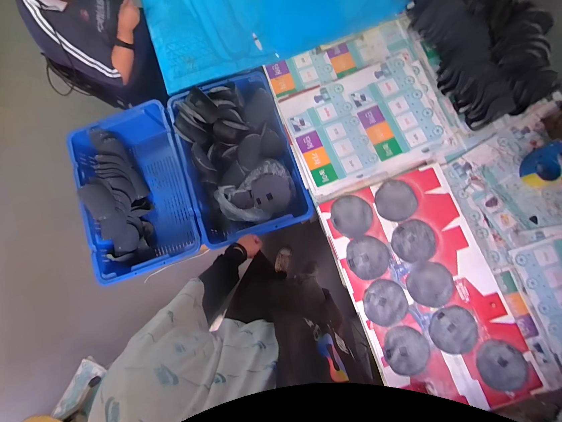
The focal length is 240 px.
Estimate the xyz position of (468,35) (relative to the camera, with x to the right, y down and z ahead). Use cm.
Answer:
(67.1, -62.8, 87.0)

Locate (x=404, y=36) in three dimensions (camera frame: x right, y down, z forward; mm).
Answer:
(533, -756, 1051)

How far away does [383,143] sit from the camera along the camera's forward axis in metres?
0.937

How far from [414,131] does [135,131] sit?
3.858ft

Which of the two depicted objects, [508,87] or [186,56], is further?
[186,56]

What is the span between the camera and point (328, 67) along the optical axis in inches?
40.42

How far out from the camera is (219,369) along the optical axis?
0.257 meters

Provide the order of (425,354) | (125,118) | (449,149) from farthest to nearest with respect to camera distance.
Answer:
(125,118) > (449,149) > (425,354)

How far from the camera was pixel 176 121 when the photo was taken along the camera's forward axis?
3.306 ft

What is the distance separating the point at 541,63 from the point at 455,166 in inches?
17.34

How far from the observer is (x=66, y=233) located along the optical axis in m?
1.897

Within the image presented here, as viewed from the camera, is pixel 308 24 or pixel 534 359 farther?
pixel 308 24

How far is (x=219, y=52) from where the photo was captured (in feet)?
3.504

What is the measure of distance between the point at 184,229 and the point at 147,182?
29.1cm

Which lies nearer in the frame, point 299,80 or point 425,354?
point 425,354

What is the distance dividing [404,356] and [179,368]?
867mm

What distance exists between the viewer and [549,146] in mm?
1001

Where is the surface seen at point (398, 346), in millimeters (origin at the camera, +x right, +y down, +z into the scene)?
(407, 468, 842)

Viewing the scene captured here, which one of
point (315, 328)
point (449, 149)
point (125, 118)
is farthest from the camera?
point (125, 118)

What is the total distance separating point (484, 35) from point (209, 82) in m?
1.023

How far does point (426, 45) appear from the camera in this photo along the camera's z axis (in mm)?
1024

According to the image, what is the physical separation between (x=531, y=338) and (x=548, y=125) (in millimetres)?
859

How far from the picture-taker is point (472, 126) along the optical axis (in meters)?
0.931
